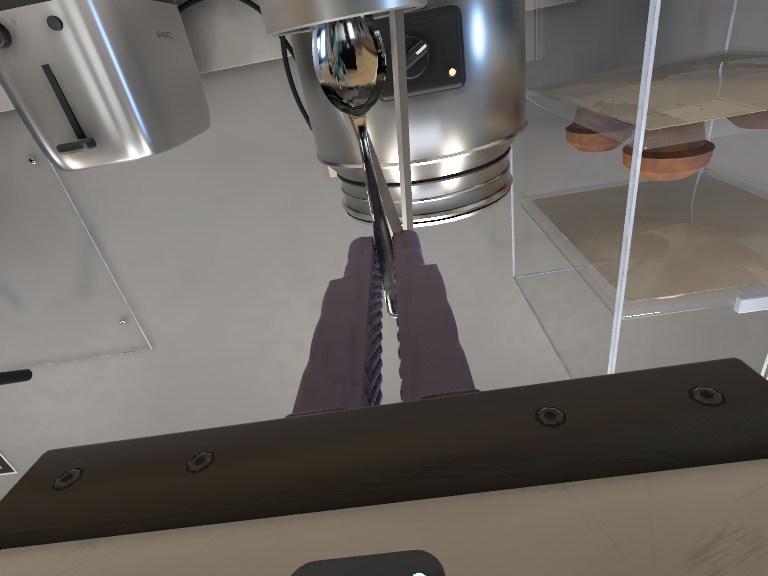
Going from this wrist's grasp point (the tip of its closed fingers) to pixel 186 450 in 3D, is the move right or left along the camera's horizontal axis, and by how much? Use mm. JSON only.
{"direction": "left", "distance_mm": 36}

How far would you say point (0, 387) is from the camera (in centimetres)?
104.8

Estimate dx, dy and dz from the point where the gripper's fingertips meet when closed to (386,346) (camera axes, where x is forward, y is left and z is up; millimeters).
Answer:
(795, -4, -149)

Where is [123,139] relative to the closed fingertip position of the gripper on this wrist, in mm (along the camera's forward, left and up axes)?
(282, 293, 152)

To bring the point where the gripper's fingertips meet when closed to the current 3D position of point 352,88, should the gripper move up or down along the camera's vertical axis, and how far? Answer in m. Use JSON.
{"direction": "up", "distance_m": 0.068}

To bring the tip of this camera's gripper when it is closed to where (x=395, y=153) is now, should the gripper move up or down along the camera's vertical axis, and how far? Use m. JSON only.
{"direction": "up", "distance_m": 0.117}

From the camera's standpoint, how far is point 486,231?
0.864 m

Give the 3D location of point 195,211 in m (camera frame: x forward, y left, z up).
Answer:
(0.836, 0.360, 0.146)

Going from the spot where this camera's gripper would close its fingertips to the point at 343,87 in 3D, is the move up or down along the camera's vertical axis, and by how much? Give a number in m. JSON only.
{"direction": "up", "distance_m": 0.068}

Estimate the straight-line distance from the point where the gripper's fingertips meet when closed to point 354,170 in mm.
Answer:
281

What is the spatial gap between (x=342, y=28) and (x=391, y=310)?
123 millimetres

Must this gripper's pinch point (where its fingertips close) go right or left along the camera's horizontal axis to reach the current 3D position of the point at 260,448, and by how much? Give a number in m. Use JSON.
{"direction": "left", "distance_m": 0.023}

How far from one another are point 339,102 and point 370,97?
0.013 meters

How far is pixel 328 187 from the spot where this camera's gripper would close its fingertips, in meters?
0.641

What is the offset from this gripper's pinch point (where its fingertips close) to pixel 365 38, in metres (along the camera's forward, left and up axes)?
(-0.033, 0.009, 0.085)

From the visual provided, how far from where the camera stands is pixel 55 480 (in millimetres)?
76

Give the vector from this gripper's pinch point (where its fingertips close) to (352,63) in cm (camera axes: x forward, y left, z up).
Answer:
(-2.8, 1.4, 7.8)

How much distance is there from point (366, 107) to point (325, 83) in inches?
0.75

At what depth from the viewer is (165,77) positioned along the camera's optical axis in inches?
20.80

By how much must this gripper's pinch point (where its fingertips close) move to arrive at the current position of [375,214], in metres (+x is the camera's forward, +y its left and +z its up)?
(-0.014, 0.005, 0.018)
